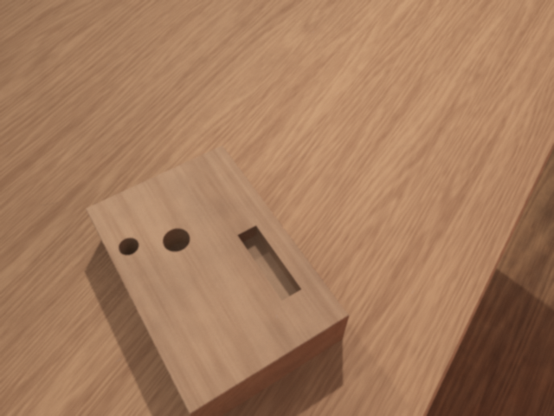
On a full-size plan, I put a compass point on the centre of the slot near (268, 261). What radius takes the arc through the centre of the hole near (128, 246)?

9.5 cm.

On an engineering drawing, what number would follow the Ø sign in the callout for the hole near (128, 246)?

1.4 cm.

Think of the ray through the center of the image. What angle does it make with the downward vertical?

34 deg.

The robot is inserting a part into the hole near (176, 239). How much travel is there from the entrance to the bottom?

2.0 cm.

